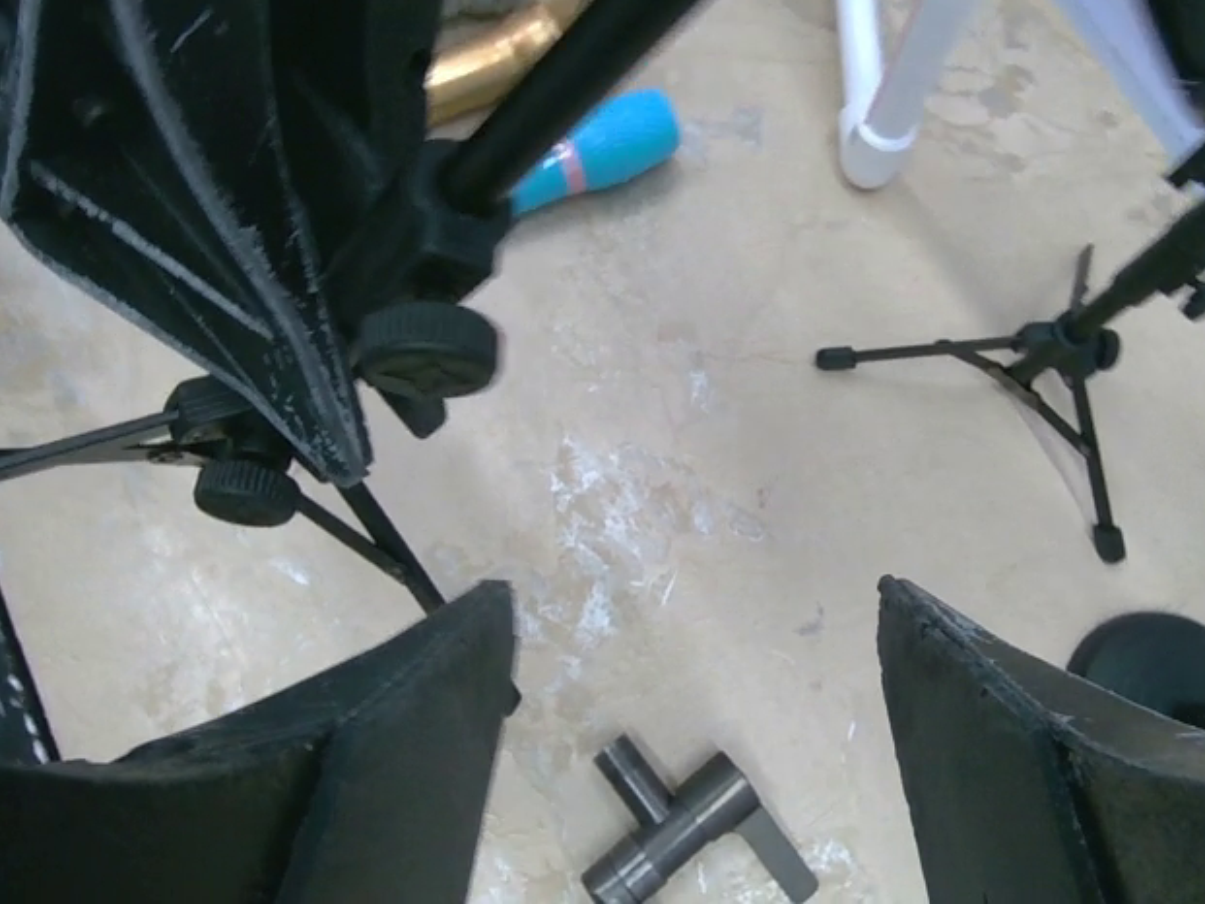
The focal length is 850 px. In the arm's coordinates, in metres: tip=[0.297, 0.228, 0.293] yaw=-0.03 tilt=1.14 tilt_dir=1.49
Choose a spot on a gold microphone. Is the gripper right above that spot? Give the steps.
Gold microphone: pixel (476, 70)
Spot straight below the gripper: (628, 683)
Gap right in the picture ≈ -0.097 m
Gap up in the picture ≈ 0.324 m
Picture right, in the arm's axes = (cos(yaw), sin(yaw)) = (cos(-0.03), sin(-0.03)) = (1.000, -0.030)
Picture up, in the arm's axes = (-sin(yaw), cos(yaw)) = (0.030, 1.000)
Move = gap right · picture right + gap up · picture up = -0.097 · (1.000, -0.030) + 0.324 · (0.030, 1.000) = (-0.087, 0.327) m
New position = tip + move = (0.297, 0.228) + (-0.087, 0.327) = (0.210, 0.555) m
Length of the move = √((-0.087)² + 0.327²) = 0.338 m
Lined up (within 0.02 m)? 0.338 ≥ 0.02, so no
